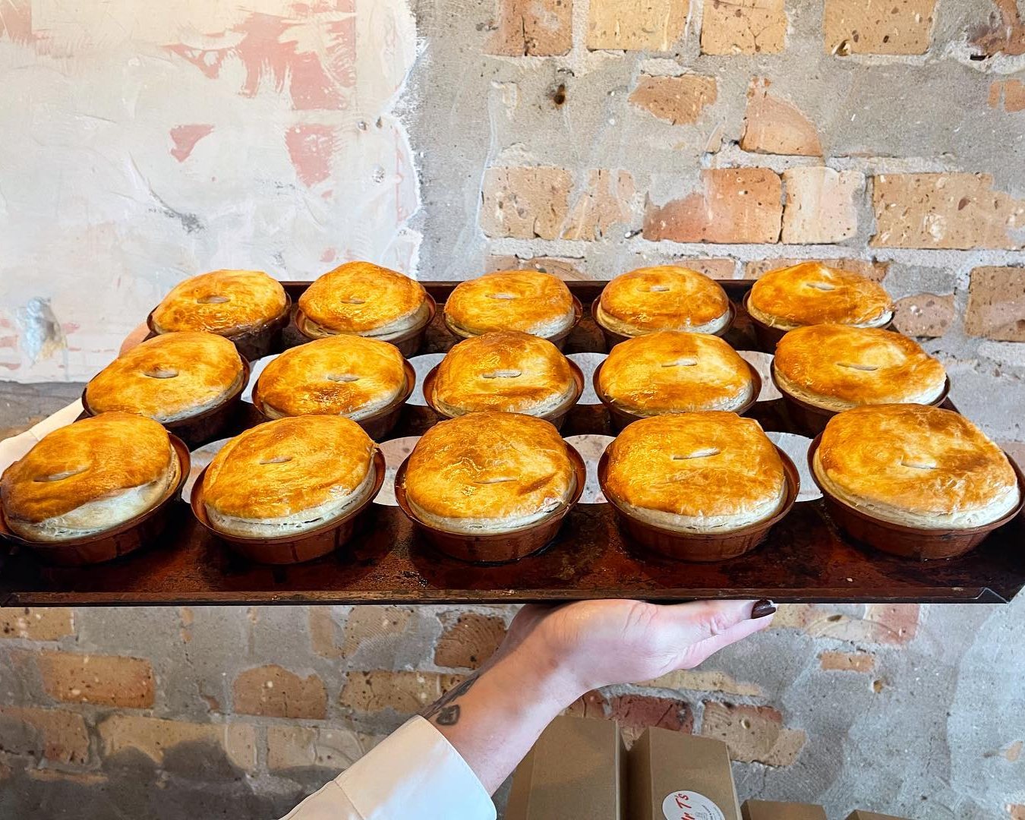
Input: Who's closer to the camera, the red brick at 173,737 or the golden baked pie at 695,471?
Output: the golden baked pie
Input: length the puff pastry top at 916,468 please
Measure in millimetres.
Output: about 129 millimetres
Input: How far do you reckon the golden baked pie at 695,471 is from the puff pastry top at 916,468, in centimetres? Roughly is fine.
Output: about 14 centimetres
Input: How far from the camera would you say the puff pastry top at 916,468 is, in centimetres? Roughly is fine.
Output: about 68 centimetres
